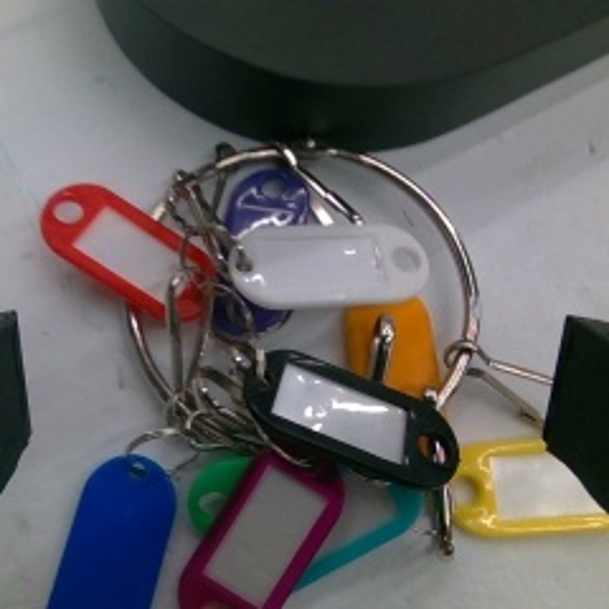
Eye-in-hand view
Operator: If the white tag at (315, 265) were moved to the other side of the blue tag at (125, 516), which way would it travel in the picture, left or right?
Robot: Left
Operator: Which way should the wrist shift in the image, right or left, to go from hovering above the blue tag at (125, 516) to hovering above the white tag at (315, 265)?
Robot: Right
